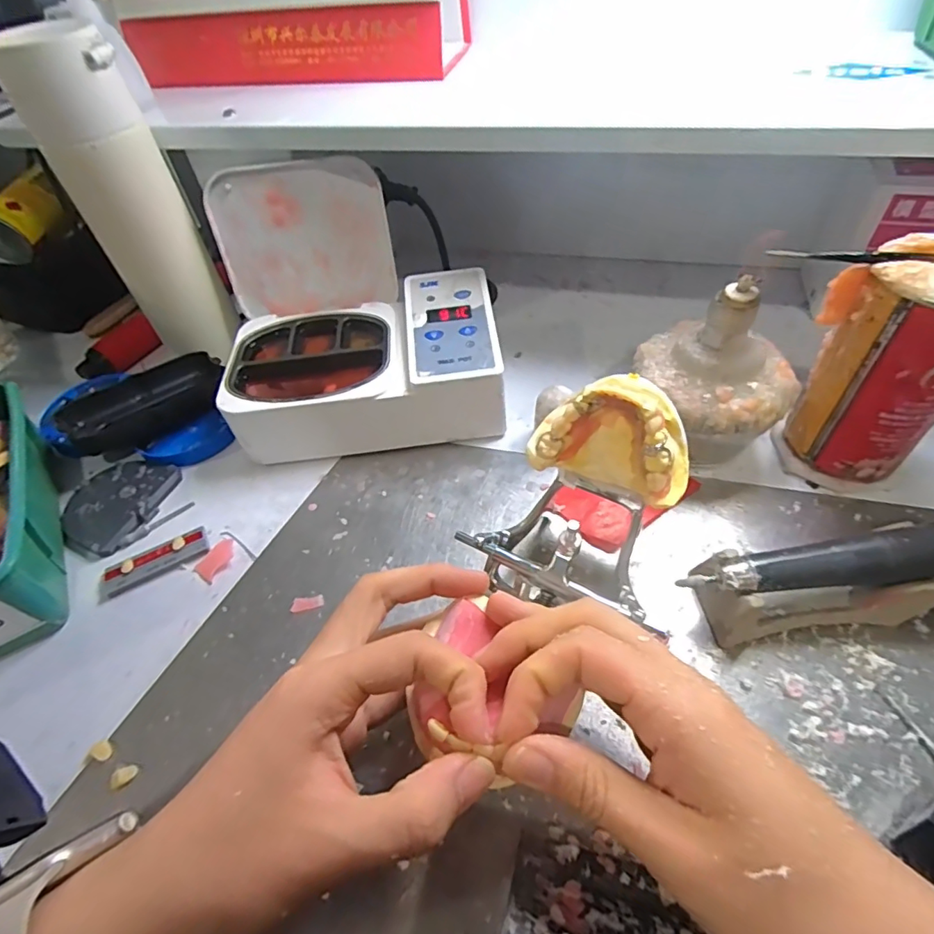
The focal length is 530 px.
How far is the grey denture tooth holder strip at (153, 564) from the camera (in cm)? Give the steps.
Edge pixels: (98, 588), (207, 537)
Actual size ~ 7.4 cm
Apparent size = sqrt((207 - 98)**2 + (588 - 537)**2) = 120 px
Depth = focal length * actual size / apparent size = 530 * 7.4 / 120 = 32.7 cm
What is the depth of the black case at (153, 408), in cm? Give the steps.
Edge pixels: (54, 444), (219, 385)
Actual size ~ 13.2 cm
Apparent size = sqrt((219 - 54)**2 + (444 - 385)**2) = 175 px
Depth = focal length * actual size / apparent size = 530 * 13.2 / 175 = 40.0 cm
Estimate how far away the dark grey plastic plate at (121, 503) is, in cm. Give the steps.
Edge pixels: (162, 466), (85, 556)
Actual size ~ 8.0 cm
Apparent size = sqrt((162 - 85)**2 + (556 - 466)**2) = 118 px
Depth = focal length * actual size / apparent size = 530 * 8.0 / 118 = 35.9 cm
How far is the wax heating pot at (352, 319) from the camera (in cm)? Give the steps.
Edge pixels: (350, 156), (350, 454)
Actual size ~ 20.9 cm
Apparent size = 454 - 156 = 298 px
Depth = focal length * actual size / apparent size = 530 * 20.9 / 298 = 37.2 cm
